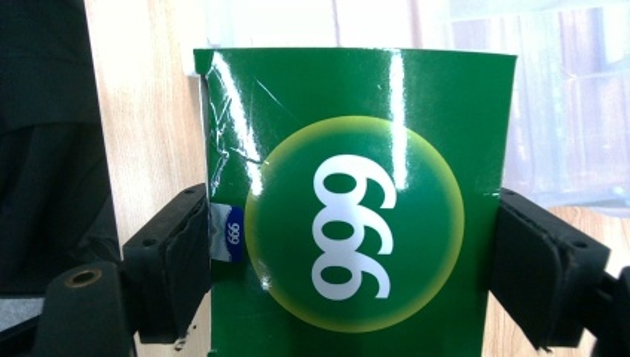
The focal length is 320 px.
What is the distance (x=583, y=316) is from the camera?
6.4 centimetres

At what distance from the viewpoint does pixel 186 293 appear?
72 millimetres

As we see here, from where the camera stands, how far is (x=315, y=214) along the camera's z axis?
77mm

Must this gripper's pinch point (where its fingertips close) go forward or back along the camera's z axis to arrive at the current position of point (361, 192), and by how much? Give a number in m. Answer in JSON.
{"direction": "back", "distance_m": 0.036}

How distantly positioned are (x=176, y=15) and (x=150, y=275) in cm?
28.0

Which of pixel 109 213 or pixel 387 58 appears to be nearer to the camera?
pixel 387 58

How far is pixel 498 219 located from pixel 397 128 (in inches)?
1.36

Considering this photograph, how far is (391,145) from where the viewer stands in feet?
0.243

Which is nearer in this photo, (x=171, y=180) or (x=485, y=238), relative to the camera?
(x=485, y=238)

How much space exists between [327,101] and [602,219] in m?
0.361

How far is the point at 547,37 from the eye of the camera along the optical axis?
0.296m

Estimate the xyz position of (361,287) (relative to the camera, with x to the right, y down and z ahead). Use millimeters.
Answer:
(12, 27, 80)

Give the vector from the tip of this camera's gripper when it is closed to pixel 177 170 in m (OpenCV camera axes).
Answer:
(-0.128, -0.013, 0.170)

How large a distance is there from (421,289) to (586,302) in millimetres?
32

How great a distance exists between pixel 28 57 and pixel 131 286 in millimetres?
322

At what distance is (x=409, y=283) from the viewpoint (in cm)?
8.0

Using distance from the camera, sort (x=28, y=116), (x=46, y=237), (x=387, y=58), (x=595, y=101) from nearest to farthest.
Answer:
(x=387, y=58), (x=28, y=116), (x=595, y=101), (x=46, y=237)

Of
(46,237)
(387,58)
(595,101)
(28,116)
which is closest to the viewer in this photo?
(387,58)

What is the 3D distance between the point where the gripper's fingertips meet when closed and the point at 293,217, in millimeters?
38

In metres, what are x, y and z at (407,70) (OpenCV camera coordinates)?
(0.021, -0.024, 0.071)

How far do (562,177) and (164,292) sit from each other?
355 millimetres

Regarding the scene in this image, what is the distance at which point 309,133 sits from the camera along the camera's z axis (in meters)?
0.074

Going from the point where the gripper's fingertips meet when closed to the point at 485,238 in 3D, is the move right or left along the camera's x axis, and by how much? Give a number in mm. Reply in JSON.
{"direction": "right", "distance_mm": 34}

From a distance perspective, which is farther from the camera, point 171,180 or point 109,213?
point 109,213

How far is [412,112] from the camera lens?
0.239 ft

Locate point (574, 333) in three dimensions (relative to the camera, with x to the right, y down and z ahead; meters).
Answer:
(0.053, 0.032, 0.066)

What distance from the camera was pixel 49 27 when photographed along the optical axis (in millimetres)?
284
